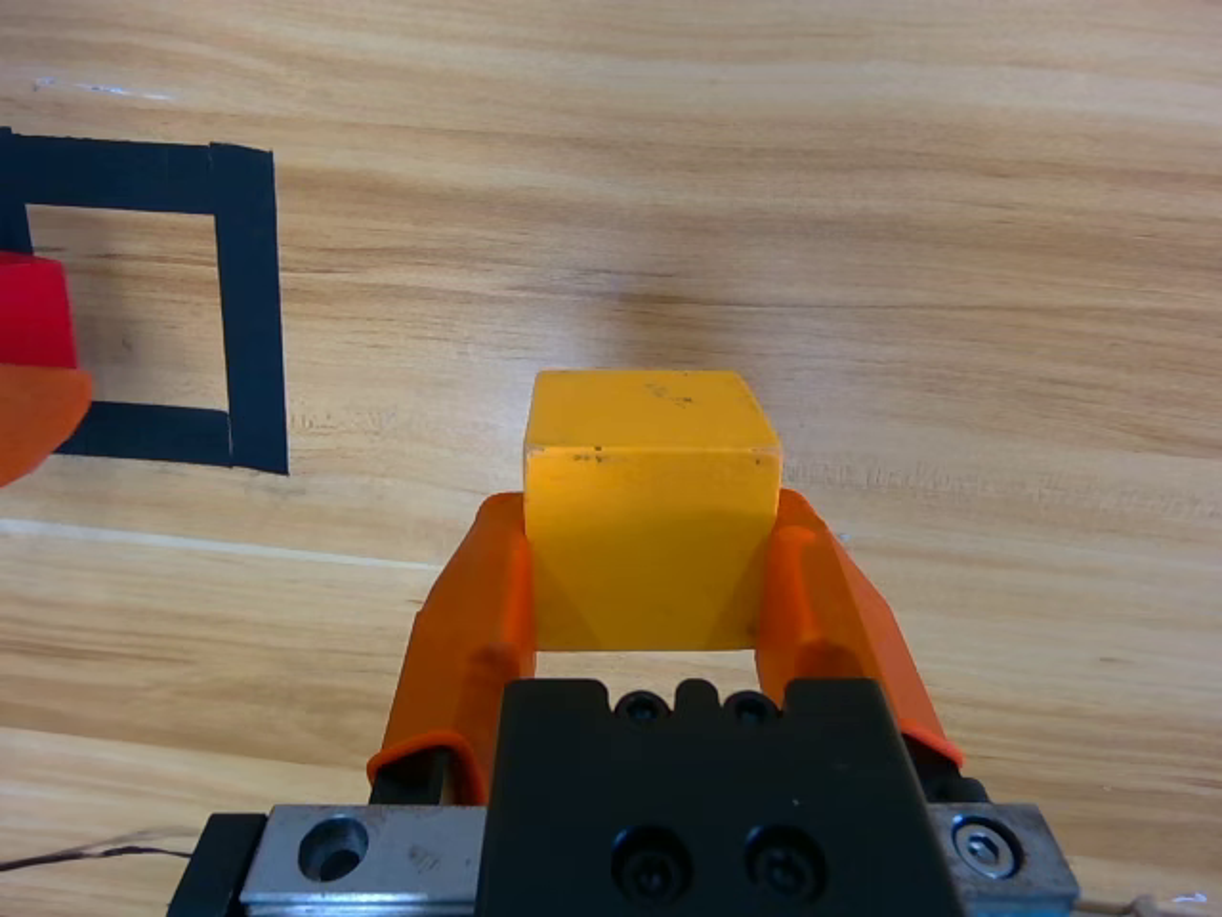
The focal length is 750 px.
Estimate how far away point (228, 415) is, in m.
0.25
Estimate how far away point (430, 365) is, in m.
0.24
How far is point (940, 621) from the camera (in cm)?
25.1
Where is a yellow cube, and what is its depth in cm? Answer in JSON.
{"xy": [652, 467], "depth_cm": 12.0}
